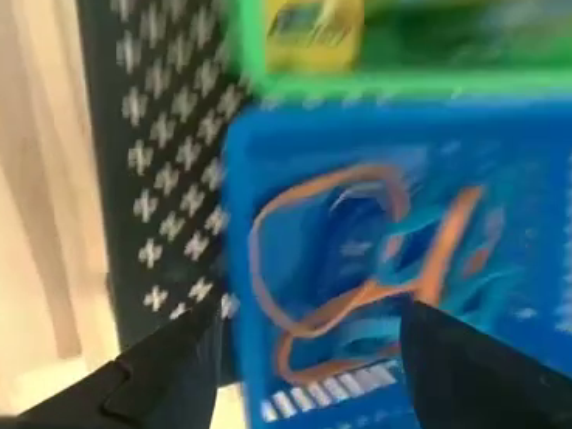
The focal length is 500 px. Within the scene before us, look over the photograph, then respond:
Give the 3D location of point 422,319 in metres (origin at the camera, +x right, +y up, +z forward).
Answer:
(0.025, -0.020, 0.094)

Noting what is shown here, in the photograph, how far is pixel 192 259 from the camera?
173 millimetres

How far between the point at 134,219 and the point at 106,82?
0.143 ft

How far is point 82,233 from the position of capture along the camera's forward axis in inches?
11.28

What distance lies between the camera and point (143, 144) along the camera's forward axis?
0.161m

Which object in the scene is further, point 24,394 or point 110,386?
point 24,394

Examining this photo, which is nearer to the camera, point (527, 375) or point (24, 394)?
point (527, 375)

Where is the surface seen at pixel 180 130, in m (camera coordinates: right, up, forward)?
(-0.035, 0.027, 0.165)

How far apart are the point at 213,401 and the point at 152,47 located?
112 millimetres

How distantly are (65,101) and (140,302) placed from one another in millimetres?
156

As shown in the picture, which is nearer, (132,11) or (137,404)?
(137,404)

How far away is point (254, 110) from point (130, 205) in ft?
0.172

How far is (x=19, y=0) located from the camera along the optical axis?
0.257 meters

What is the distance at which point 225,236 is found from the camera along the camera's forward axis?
0.176m

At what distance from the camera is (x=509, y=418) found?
0.066m

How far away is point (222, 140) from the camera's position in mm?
171

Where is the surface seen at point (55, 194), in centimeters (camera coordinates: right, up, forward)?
(-12.9, 1.1, 27.8)

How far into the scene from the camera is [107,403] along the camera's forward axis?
60 mm

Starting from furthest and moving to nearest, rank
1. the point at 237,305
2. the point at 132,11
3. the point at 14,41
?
the point at 14,41 → the point at 237,305 → the point at 132,11

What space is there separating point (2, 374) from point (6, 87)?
0.160 meters

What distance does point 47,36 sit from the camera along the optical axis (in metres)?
0.265

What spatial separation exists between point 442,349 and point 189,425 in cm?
4.3

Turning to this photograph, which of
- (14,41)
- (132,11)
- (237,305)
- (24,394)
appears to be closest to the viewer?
(132,11)
